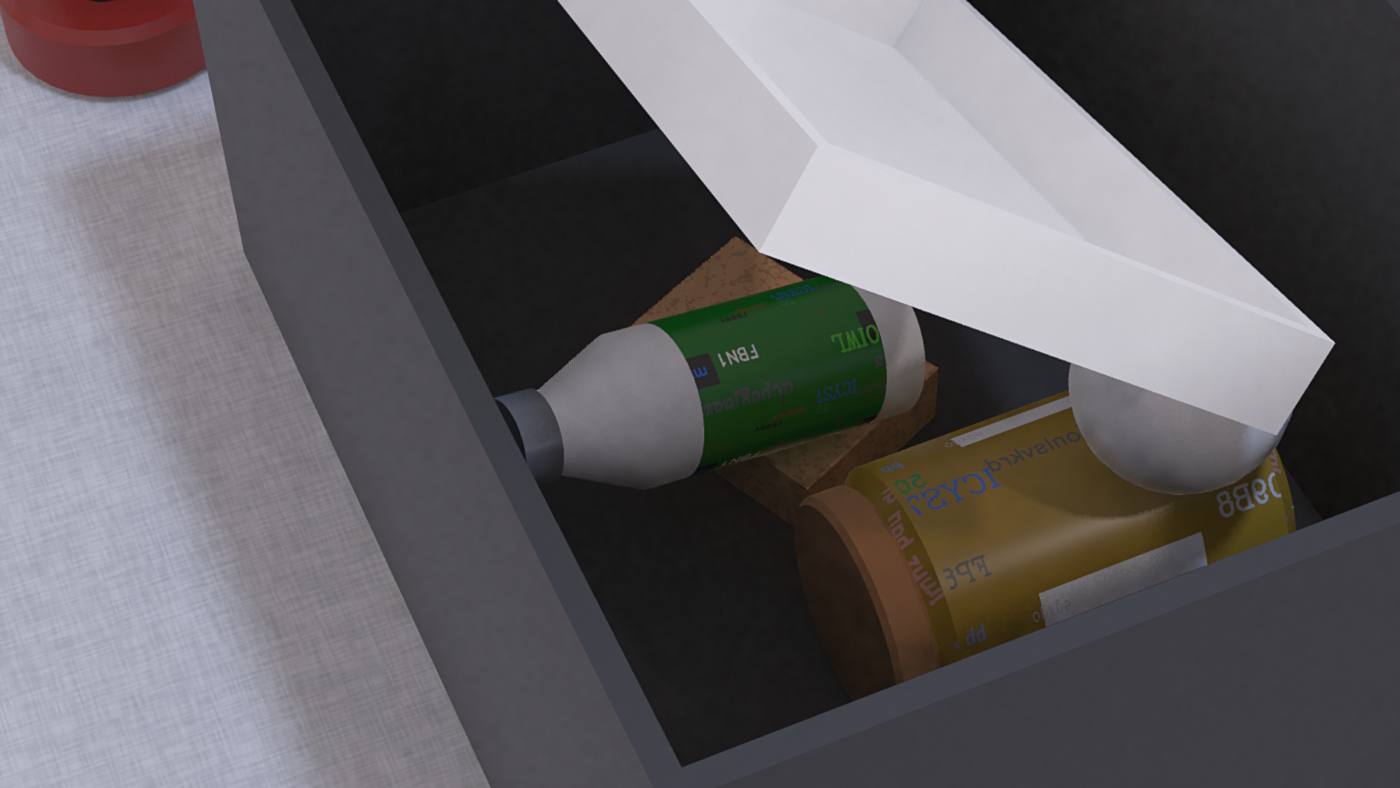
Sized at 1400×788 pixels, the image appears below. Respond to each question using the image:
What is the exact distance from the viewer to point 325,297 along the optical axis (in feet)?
3.072

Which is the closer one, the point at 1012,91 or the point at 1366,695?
the point at 1366,695

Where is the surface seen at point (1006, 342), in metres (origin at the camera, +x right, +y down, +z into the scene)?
(0.108, -0.018, 1.060)

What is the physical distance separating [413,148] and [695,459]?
0.669 feet

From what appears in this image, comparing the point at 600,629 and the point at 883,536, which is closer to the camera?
the point at 600,629

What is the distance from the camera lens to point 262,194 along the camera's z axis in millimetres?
995

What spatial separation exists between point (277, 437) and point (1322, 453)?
35.5 centimetres

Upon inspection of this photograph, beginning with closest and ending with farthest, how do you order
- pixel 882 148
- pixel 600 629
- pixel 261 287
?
1. pixel 600 629
2. pixel 882 148
3. pixel 261 287

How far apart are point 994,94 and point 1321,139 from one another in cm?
10.5

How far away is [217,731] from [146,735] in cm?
2.3

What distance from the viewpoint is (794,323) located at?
37.59 inches

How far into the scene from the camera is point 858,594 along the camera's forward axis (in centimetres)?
91.3

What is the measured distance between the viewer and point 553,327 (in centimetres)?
106.8

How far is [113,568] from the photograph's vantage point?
3.310 ft

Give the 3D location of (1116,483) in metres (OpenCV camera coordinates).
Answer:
(0.127, 0.027, 0.917)

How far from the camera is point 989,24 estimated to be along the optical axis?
0.980 m

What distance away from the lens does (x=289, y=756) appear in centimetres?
96.2

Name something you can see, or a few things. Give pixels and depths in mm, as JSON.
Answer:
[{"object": "bottle", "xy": [721, 385], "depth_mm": 937}]
